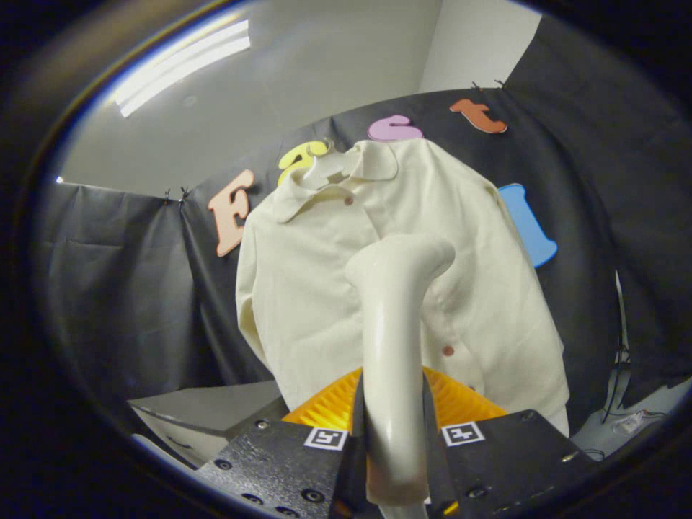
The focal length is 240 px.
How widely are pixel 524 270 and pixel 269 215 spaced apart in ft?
1.310

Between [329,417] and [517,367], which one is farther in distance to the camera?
[517,367]

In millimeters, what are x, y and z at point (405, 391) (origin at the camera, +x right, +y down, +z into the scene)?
(25, 73, 95)

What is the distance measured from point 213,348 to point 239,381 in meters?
0.159

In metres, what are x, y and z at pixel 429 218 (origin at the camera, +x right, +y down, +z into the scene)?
(0.113, -0.066, 0.308)

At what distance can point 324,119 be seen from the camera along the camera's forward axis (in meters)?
0.875

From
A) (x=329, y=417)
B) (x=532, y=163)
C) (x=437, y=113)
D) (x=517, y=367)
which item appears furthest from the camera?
(x=437, y=113)

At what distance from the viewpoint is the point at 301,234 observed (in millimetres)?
353

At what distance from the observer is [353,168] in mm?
365

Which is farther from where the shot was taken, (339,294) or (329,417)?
(339,294)

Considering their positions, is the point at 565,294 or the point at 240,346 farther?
the point at 240,346

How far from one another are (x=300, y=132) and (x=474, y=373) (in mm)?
1092

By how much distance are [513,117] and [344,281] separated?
3.382 feet

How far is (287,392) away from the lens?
27.7 centimetres

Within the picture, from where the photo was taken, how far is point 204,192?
944mm

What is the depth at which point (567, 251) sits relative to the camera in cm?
46.5

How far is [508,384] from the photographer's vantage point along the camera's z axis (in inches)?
7.83

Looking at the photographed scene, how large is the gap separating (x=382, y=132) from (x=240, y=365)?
1069mm

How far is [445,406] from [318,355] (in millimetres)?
230

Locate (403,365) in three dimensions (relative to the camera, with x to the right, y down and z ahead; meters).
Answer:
(0.026, 0.061, 0.104)

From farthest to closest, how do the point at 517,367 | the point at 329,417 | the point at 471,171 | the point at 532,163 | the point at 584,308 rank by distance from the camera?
the point at 532,163, the point at 584,308, the point at 471,171, the point at 517,367, the point at 329,417

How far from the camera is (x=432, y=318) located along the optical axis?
10.18 inches

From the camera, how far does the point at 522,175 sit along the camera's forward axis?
57.7cm
